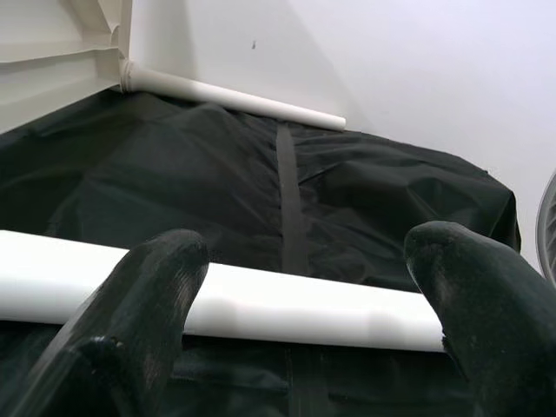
[request] How far away does the spot at pixel (506, 312) sit from the point where this was shot? I need it in millimetres. Roughly is fine. Leave out the unit.
[reply] 64
[request] From the camera, how far is the spot at pixel (239, 132)? I need it in millimetres. Roughly is fine. Leave out the unit.
[reply] 431
[request] What distance is the spot at pixel (442, 324) from the camera at? I need it in millimetres. Roughly is fine. Leave out the unit.
[reply] 87
[request] Find which of the spot at pixel (275, 38) and the spot at pixel (242, 210) lies farther from the camera.
[reply] spot at pixel (275, 38)
